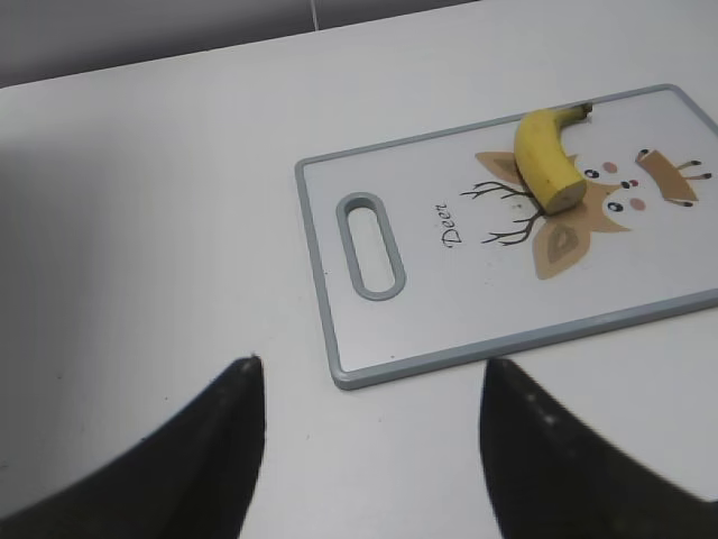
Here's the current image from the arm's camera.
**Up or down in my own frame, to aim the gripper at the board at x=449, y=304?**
down

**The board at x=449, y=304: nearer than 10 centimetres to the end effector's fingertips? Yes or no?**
no

